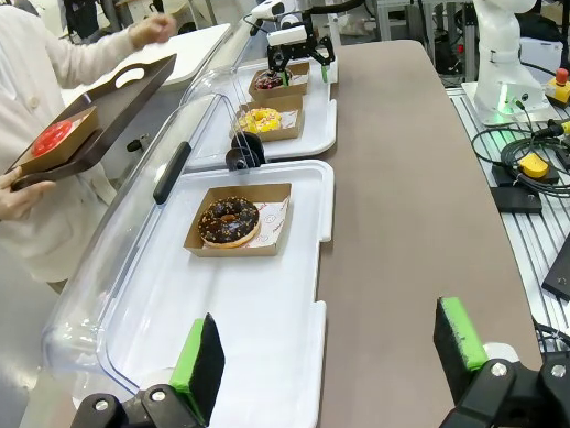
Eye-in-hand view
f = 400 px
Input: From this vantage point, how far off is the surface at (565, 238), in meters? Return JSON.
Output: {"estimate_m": 0.618}
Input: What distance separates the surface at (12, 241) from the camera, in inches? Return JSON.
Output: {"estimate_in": 27.0}
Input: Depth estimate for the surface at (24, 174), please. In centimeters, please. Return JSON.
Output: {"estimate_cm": 52.3}
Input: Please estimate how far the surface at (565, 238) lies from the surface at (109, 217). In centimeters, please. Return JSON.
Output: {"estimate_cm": 74.6}
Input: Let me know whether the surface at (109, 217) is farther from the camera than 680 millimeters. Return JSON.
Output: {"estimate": false}
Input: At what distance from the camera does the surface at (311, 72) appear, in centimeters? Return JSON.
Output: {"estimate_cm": 95.9}
